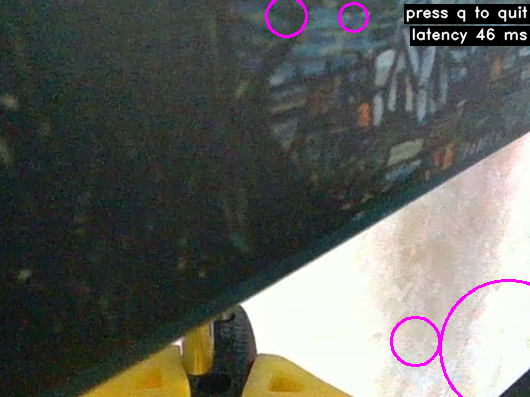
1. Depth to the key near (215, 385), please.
3.4 inches
